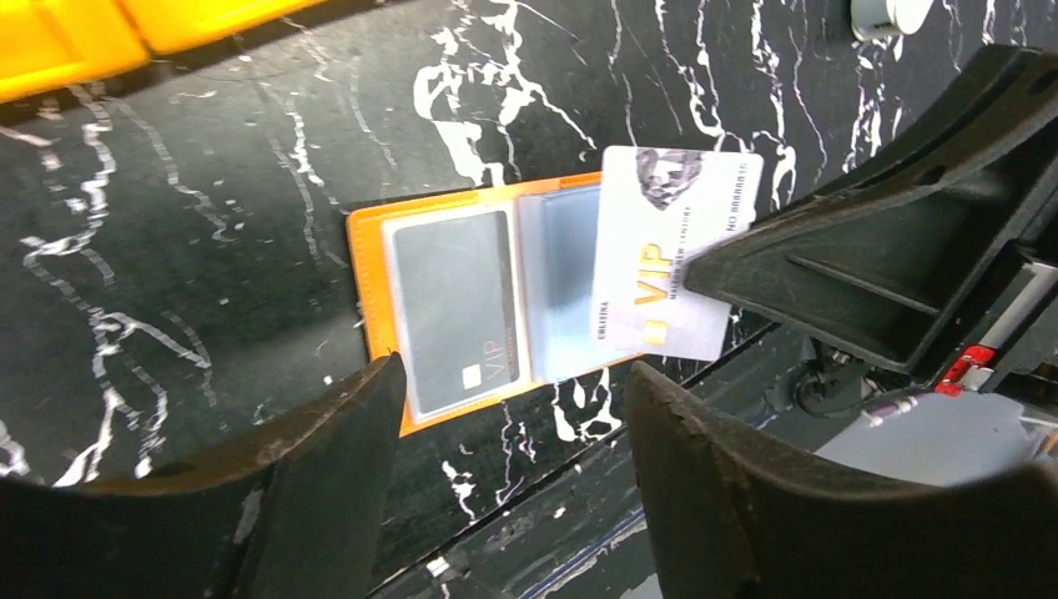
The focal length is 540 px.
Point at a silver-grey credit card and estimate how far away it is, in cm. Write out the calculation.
Position in the image: (449, 255)
Edges: (447, 220), (467, 401)
Size in the image = sqrt((467 - 447)**2 + (401 - 220)**2) = 182 px
Real size ~ 8.5 cm
Depth = focal length * real size / size in the image = 540 * 8.5 / 182 = 25.2 cm
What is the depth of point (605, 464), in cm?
32.4
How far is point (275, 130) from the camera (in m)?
0.198
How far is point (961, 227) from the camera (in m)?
0.167
